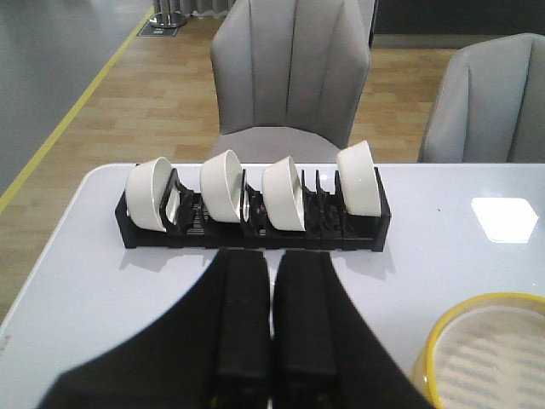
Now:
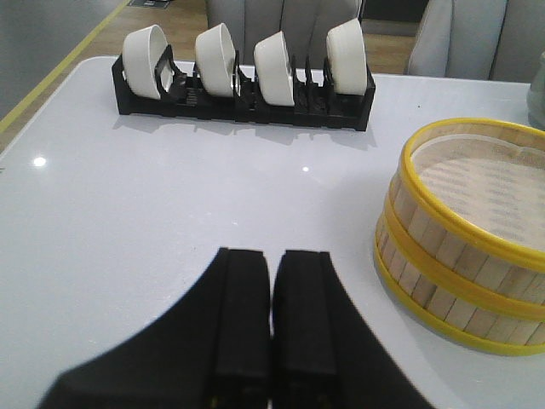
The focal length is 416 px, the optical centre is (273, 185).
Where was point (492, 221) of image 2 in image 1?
out of view
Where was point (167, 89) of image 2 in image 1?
[172, 219]
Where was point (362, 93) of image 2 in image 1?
[377, 215]
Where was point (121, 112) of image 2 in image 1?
[127, 246]
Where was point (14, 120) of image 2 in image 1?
[31, 172]
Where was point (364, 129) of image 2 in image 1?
[381, 250]
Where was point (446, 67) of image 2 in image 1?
[465, 143]
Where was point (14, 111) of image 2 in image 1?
[32, 162]
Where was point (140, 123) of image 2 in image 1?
[146, 259]
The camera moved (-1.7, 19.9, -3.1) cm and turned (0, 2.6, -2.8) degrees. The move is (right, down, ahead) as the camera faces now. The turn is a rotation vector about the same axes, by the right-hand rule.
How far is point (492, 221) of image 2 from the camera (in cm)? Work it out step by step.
Same point in image 1: out of view, so can't triangulate
Depth ≈ 39.6 cm
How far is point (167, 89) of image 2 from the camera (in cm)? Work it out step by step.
Same point in image 1: (172, 219)
Lens distortion: small
Corrected for the turn = (172, 219) rotated by (0, -2.6, 2.8) degrees = (150, 214)
Shift in y = 214 - 89 = 125 px
Pixels from centre = 214 - 185 = 29 px
Depth = (focal length * move down - pixels from centre * move ahead) / shift = (416 * 19.9 - 29 * (-3.1)) / 125 = (8278.4 - (-89.9)) / 125 = 8368.3 / 125 = 66.9 cm
